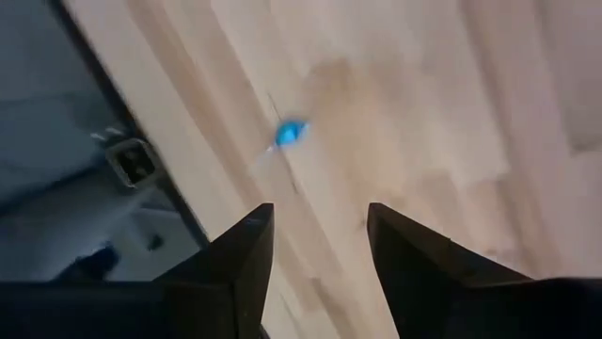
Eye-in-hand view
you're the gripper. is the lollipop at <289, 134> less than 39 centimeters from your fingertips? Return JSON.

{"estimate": true}

